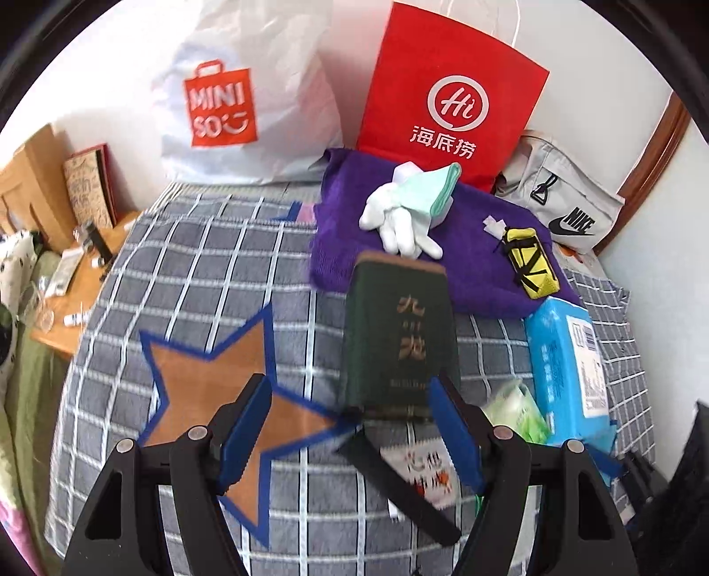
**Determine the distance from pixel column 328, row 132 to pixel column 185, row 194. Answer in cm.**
around 20.4 cm

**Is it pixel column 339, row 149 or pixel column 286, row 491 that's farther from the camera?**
pixel column 339, row 149

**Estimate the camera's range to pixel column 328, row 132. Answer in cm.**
around 28.9 cm

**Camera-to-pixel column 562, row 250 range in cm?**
around 41.7 cm

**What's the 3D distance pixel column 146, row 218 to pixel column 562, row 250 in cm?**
around 69.7 cm

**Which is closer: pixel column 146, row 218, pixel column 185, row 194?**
pixel column 146, row 218

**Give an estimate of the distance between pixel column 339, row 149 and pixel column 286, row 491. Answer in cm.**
around 38.1 cm

